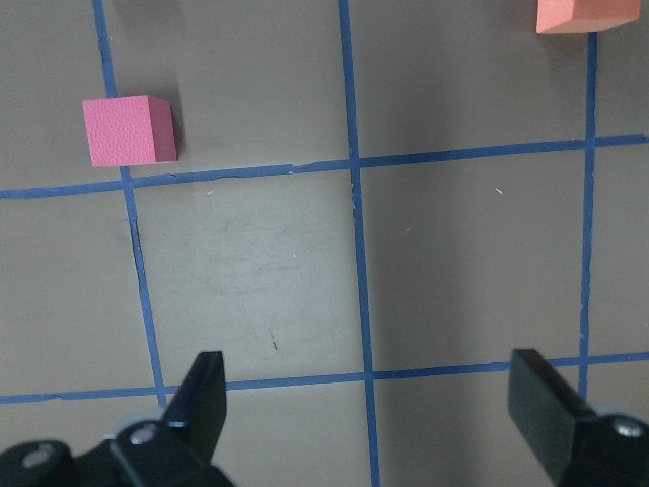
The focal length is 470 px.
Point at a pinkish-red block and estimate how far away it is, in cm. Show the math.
Location: (129, 131)
Edges: (88, 135), (172, 127)
Size in the image = √((172 − 88)² + (135 − 127)²) = 84 px
True size ≈ 7.8 cm
Distance = focal length × true size / size in the image = 470 × 7.8 / 84 = 43.6 cm
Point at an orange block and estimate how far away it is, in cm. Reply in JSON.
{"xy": [560, 15], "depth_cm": 41.5}
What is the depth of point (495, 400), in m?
0.540
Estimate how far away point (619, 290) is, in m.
0.512
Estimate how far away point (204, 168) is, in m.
0.495
